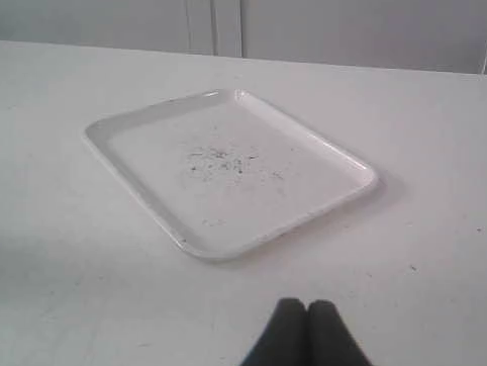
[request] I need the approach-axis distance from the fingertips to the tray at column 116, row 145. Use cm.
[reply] 38.5cm
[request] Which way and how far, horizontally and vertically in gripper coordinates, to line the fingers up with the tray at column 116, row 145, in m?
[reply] 0.182m to the left, 0.045m down
